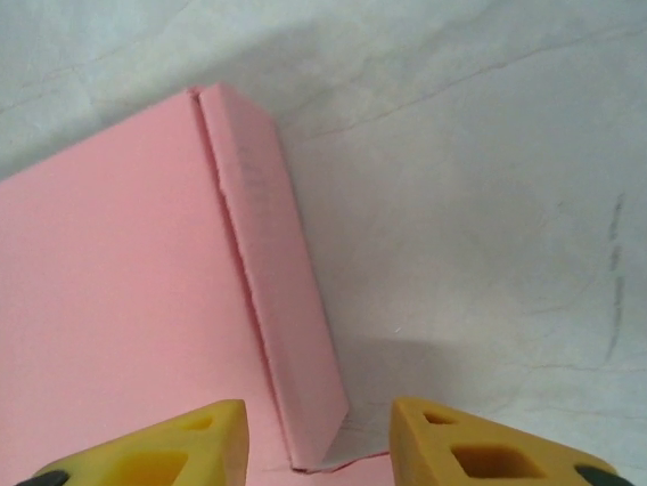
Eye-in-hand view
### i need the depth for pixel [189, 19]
approximately 0.163 m

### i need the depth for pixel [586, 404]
approximately 0.126 m

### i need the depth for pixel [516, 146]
approximately 0.130 m

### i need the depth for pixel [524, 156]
approximately 0.129 m

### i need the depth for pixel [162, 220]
approximately 0.120 m

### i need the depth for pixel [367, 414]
approximately 0.146 m

